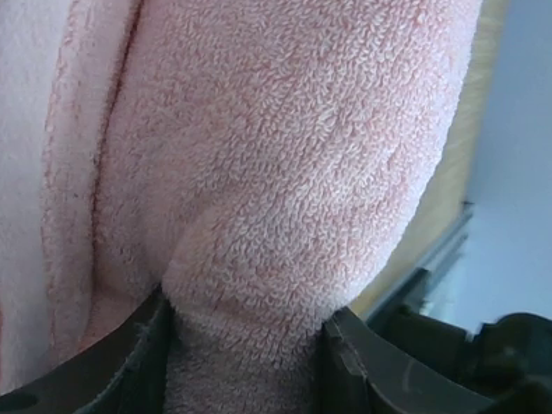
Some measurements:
Prompt: What's the camera's distance to the surface at <285, 371>?
[A] 20.1 cm
[B] 11.5 cm
[C] 35.2 cm
[D] 61.5 cm
Response: [B] 11.5 cm

Prompt: which is nearer, the surface at <547, 280> or the surface at <217, 106>
[A] the surface at <547, 280>
[B] the surface at <217, 106>
Response: [B] the surface at <217, 106>

Prompt: Is the surface at <90, 365> or the surface at <164, 46> the nearer one?
[A] the surface at <164, 46>
[B] the surface at <90, 365>
Response: [B] the surface at <90, 365>

Prompt: The surface at <63, 148> is how far from the camera?
[A] 12.2 cm
[B] 19.1 cm
[C] 7.8 cm
Response: [A] 12.2 cm

Prompt: Give an estimate of the distance between the surface at <164, 46> and the surface at <90, 365>.
[A] 6.8 cm
[B] 4.5 cm
Response: [A] 6.8 cm

Prompt: depth of the surface at <183, 21>
[A] 6.2 cm
[B] 11.6 cm
Response: [B] 11.6 cm

